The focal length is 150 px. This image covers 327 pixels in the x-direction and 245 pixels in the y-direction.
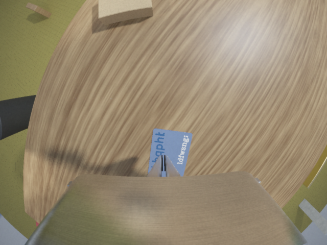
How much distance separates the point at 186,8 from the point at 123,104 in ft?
0.53

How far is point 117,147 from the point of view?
20.4 centimetres

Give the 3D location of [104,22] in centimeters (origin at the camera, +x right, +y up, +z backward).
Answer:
(-7.7, 13.2, -15.3)

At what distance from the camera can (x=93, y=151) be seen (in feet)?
0.68

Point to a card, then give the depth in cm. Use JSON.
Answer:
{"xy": [170, 147], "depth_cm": 20.4}

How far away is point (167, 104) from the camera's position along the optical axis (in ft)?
0.62

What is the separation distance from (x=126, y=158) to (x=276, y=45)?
0.990 ft

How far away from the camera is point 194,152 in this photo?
0.680 ft

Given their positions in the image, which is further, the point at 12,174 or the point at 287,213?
the point at 287,213

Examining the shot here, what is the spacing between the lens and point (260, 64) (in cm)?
17.6

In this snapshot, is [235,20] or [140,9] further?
[235,20]

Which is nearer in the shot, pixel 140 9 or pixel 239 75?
pixel 140 9

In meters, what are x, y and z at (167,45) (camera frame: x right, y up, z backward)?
(0.005, 0.098, -0.172)

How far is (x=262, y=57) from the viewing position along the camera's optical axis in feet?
0.57

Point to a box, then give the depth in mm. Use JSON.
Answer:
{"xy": [123, 10], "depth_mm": 136}

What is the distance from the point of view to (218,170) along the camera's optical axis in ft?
0.71

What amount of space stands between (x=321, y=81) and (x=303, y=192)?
2.33 meters

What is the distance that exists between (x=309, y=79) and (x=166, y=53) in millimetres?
281

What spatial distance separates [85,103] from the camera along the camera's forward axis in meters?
0.19
